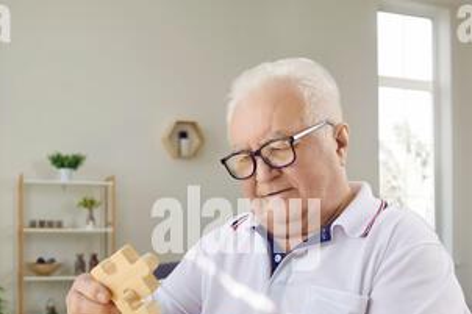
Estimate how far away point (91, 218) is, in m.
5.316
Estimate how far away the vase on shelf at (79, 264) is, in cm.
538.3
